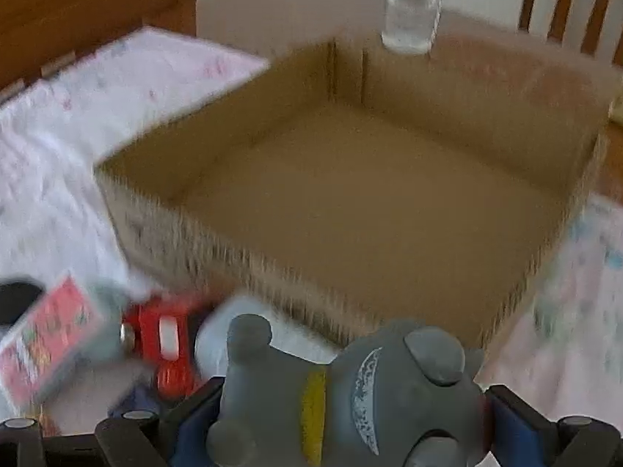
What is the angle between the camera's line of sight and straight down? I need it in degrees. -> 45
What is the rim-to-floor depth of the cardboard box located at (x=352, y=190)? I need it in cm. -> 6.6
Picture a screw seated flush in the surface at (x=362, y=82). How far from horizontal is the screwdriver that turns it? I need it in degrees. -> 4
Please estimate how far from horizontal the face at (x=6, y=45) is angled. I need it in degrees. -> 77
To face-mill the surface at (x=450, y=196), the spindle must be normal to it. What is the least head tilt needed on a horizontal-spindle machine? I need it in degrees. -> 90
